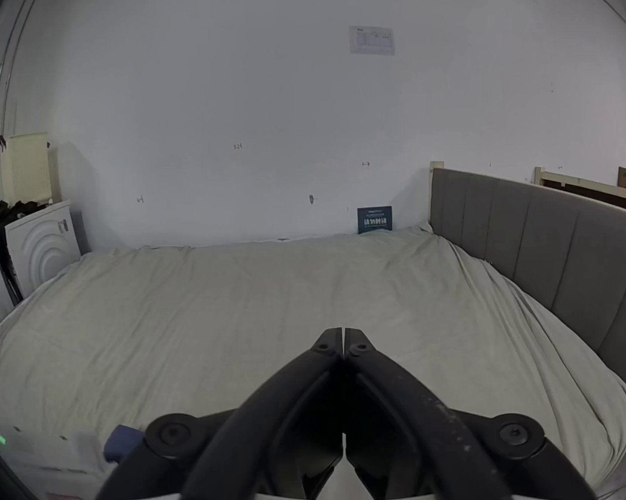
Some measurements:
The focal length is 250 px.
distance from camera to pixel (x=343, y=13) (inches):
32
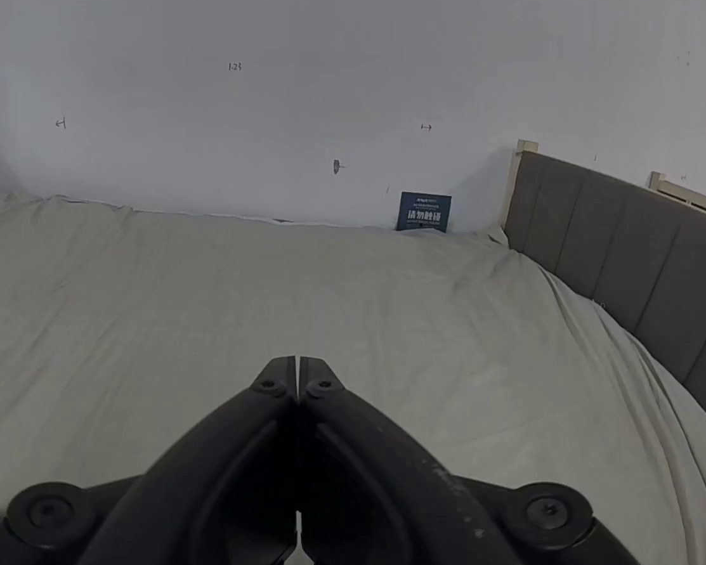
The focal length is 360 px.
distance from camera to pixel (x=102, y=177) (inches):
38
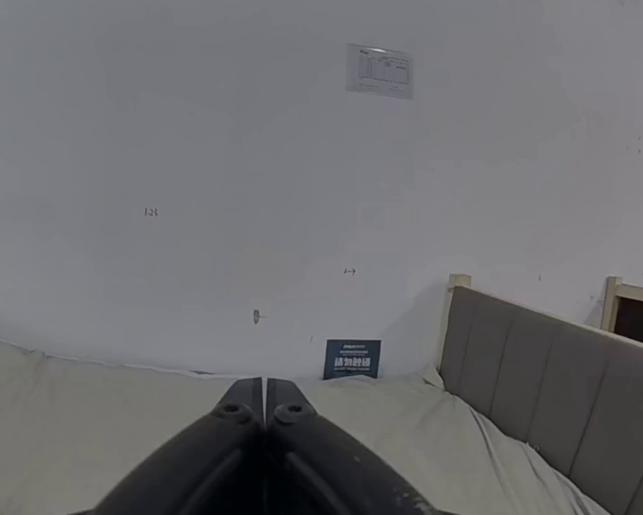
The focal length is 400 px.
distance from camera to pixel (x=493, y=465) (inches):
27
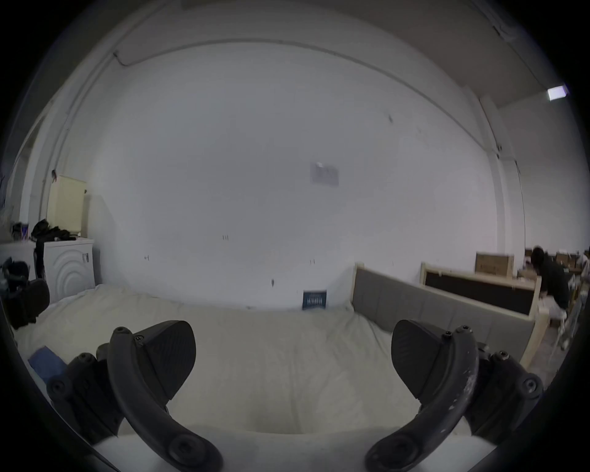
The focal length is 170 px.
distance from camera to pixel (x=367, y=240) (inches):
51
